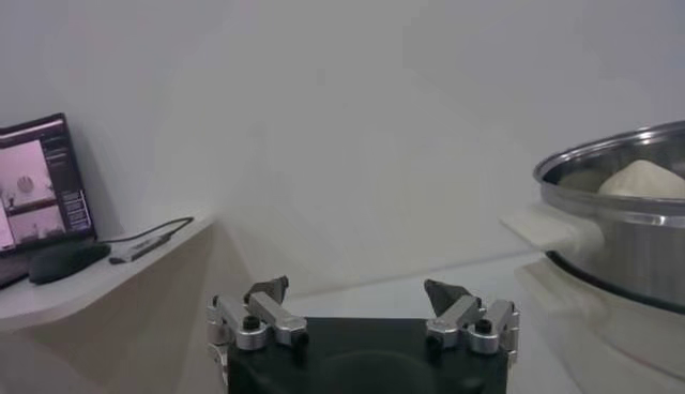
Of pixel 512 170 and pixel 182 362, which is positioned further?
pixel 182 362

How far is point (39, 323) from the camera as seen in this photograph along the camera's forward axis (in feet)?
1.21

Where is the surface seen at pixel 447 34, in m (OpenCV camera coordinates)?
(0.174, -0.274, 0.586)

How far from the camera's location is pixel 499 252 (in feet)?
2.13

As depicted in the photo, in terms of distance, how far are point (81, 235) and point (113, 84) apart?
0.30m

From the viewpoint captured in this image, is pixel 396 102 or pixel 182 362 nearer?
pixel 396 102

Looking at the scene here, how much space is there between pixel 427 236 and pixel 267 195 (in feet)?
1.02

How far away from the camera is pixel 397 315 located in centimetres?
55.7

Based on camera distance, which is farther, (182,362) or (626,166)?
(182,362)

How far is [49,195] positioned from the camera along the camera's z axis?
0.68m

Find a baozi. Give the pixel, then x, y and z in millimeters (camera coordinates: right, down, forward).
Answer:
[642, 177], at (293, -21, 342)

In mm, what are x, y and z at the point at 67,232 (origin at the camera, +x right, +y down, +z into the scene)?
(-541, 67, 682)

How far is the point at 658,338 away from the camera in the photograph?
0.23 metres

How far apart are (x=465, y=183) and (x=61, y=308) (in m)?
0.60

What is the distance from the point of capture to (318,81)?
2.032ft

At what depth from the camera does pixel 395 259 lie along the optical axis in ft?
2.20

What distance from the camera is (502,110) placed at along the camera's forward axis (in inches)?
23.67

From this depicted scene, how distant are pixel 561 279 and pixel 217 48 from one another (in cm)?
62.3
